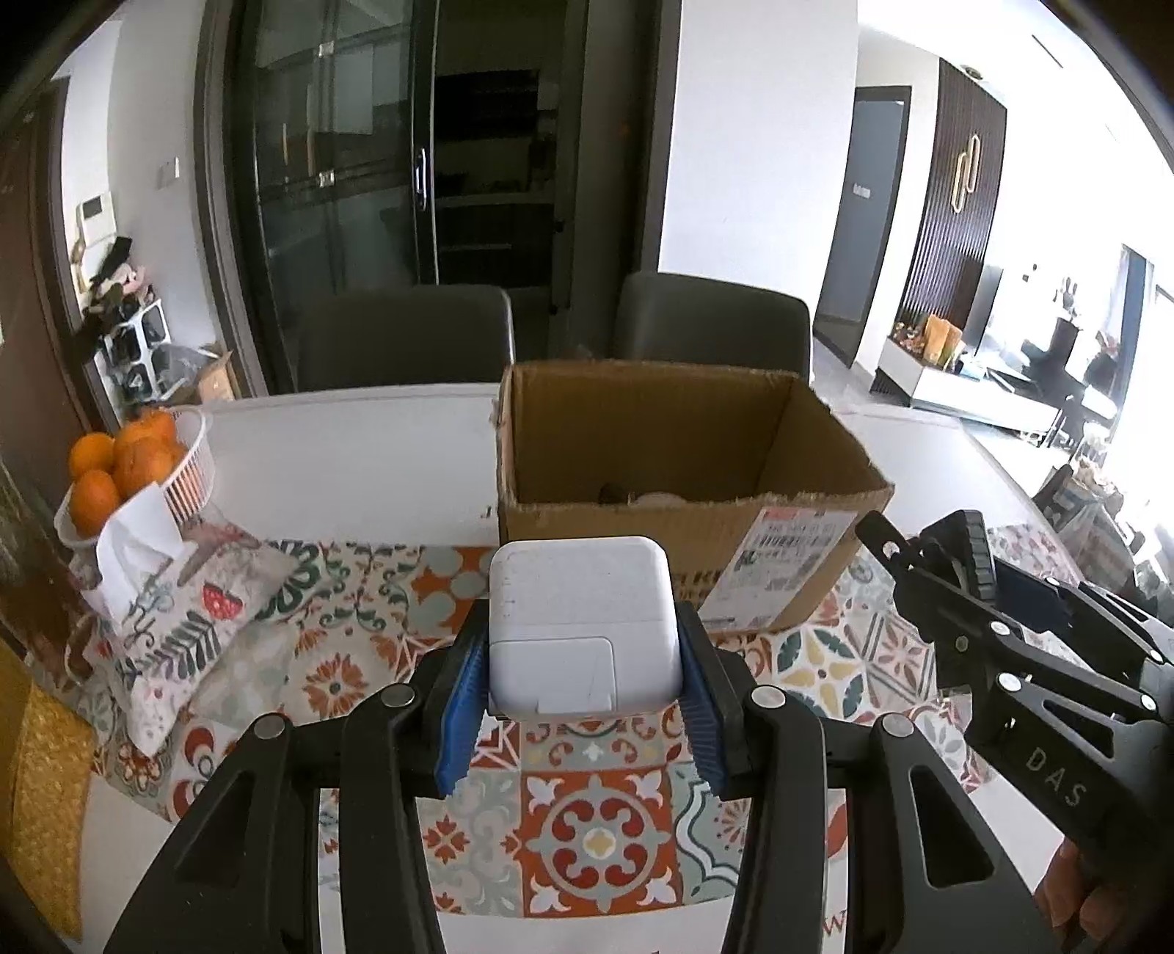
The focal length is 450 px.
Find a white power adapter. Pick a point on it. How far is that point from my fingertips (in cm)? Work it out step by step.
Where the fingertips would meet: at (581, 616), depth ≈ 13.1 cm
White power adapter: at (580, 614), depth ≈ 9.9 cm
Ahead = object depth - fingertip depth = 9.9 - 13.1 = -3.2 cm
Right of the fingertips ≈ 0.0 cm
Down from the fingertips ≈ -0.9 cm
Straight-line distance = sqrt(ahead^2 + right^2 + down^2) = sqrt((-3.2)^2 + 0.0^2 + (-0.9)^2) = 3.3 cm
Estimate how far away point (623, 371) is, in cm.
32.5
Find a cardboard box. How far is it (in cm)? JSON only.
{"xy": [797, 461], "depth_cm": 34.5}
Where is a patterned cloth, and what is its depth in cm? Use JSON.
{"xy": [593, 816], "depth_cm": 22.9}
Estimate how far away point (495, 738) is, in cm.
26.5
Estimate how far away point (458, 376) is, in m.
0.64
